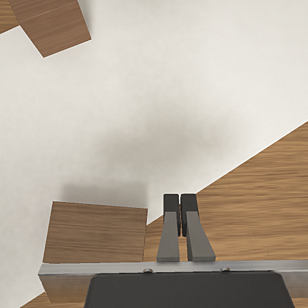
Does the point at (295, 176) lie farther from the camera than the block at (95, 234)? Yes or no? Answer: Yes.
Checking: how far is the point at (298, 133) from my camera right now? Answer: 0.257 m.
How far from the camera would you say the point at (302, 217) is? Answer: 0.240 m.
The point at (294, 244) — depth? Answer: 0.235 m.
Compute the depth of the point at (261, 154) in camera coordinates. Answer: 0.253 m.
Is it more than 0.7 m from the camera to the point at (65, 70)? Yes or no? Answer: No.
